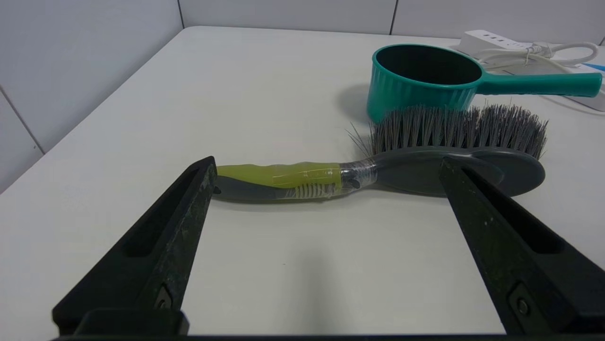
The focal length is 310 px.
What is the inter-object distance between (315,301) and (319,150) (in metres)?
0.157

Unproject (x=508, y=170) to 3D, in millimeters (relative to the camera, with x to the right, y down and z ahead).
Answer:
(152, -1, 222)

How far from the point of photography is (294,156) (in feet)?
1.000

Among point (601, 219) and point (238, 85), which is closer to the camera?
point (601, 219)

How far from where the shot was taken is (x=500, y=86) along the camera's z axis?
10.93 inches

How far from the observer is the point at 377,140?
0.871ft

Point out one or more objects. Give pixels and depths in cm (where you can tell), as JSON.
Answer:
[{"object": "brush", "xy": [402, 163], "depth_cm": 23.1}, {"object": "teal pot", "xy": [426, 78]}]

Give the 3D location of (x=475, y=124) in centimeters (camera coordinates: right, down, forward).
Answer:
(13.4, -3.7, 23.4)

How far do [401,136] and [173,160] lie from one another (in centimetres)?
21.2

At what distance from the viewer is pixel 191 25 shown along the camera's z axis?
0.580m

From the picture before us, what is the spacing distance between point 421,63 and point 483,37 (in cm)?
23.0

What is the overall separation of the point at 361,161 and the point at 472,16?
0.488m

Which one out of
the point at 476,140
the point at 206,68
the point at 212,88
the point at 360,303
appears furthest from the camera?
the point at 206,68

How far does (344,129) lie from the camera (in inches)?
13.43

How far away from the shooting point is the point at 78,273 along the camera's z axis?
8.10 inches

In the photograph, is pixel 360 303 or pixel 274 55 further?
pixel 274 55

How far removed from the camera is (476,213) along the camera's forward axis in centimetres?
9.7

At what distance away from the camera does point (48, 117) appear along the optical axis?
12.34 inches
